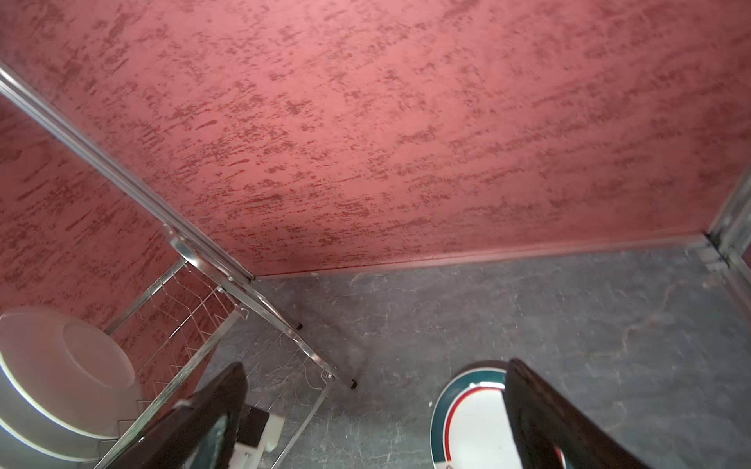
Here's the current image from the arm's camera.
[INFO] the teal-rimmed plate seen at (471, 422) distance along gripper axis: 18.5 cm.
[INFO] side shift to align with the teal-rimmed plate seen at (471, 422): Right 16.5 cm.
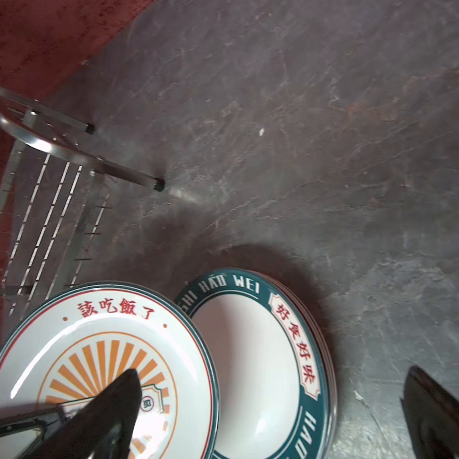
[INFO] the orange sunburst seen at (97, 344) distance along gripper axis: 10.3 cm.
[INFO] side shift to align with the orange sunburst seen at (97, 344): Left 14.1 cm.
